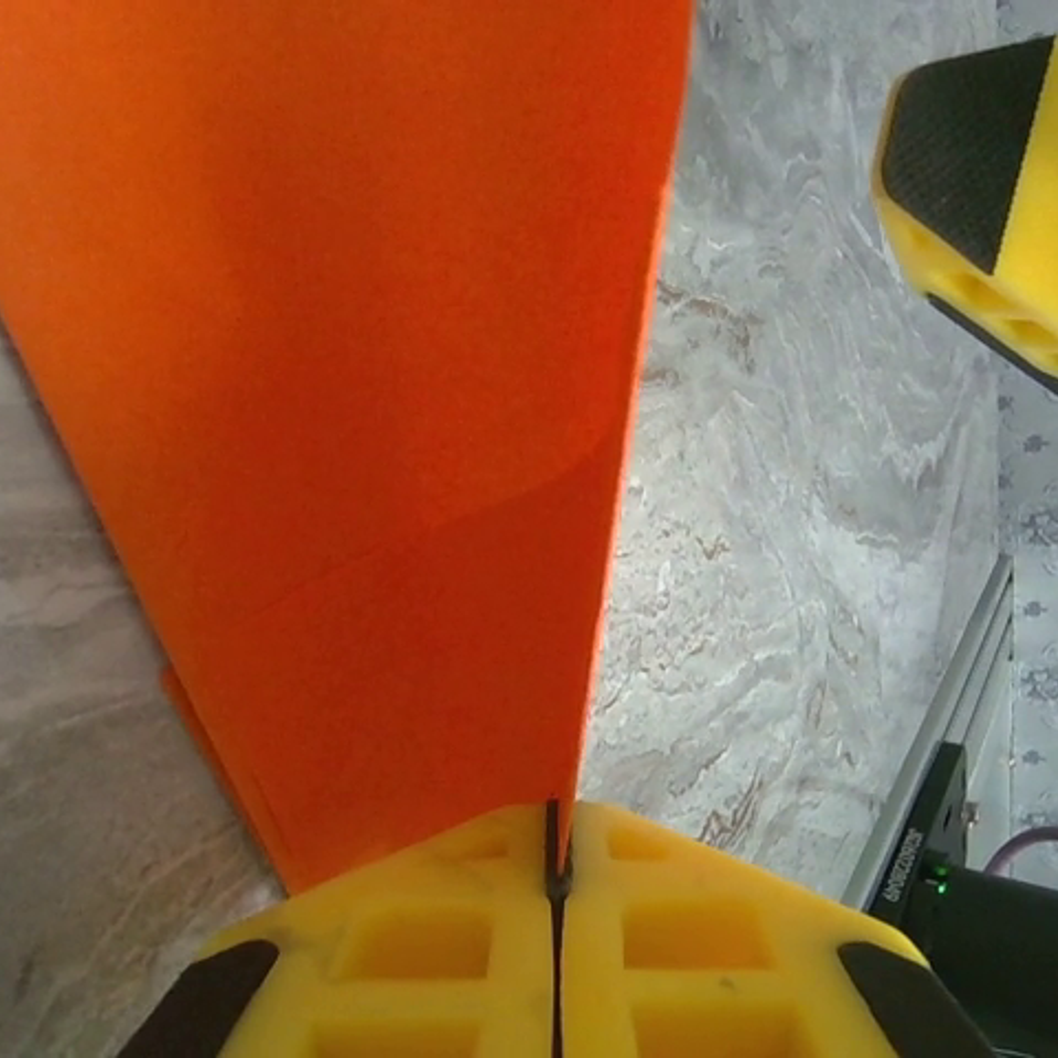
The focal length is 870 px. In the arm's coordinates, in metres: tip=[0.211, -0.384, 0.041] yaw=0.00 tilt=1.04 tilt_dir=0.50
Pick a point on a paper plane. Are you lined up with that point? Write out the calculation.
Paper plane: at (336, 331)
Spot straight below the gripper: (456, 829)
Offset right in the picture ≈ -0.017 m
Offset up in the picture ≈ 0.055 m
Picture right, in the arm's axes = (cos(yaw), sin(yaw)) = (cos(0.00), sin(0.00)) = (1.000, 0.000)
Picture up, in the arm's axes = (-sin(yaw), cos(yaw)) = (0.000, 1.000)
Move = offset right · picture right + offset up · picture up = -0.017 · (1.000, 0.000) + 0.055 · (0.000, 1.000) = (-0.017, 0.055) m
New position = tip + move = (0.211, -0.384) + (-0.017, 0.055) = (0.194, -0.329) m
Length of the move = √((-0.017)² + 0.055²) = 0.058 m
Lined up (within 0.02 m)? 0.058 ≥ 0.02, so no
